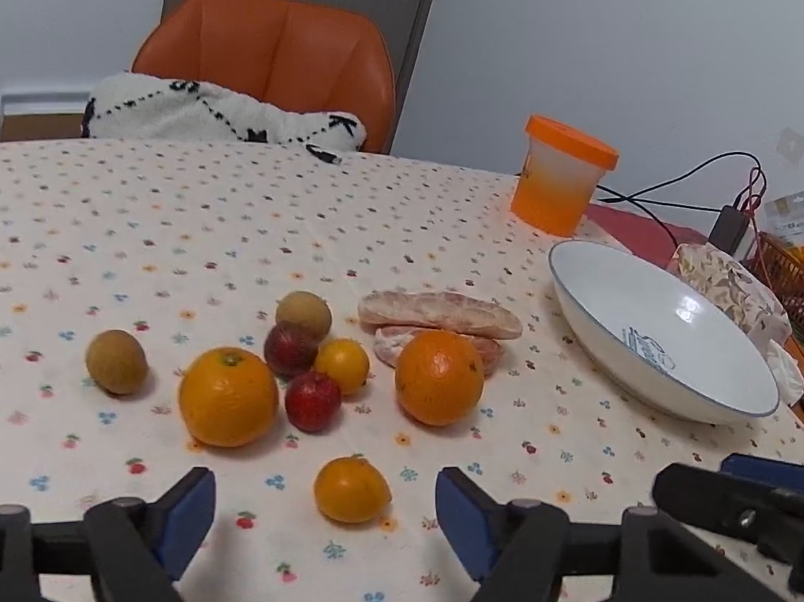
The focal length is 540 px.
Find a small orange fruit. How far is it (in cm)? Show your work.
Position in the image: (352, 490)
Opposite edges: (315, 503), (385, 480)
Size in pixels = √((385 − 315)² + (503 − 480)²) = 74 px
True size ≈ 2.6 cm
Distance from the camera = focal length × true size / size in pixels = 540 × 2.6 / 74 = 19.0 cm
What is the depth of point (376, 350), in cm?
26.9
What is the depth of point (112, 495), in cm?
17.2
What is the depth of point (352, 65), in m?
0.846
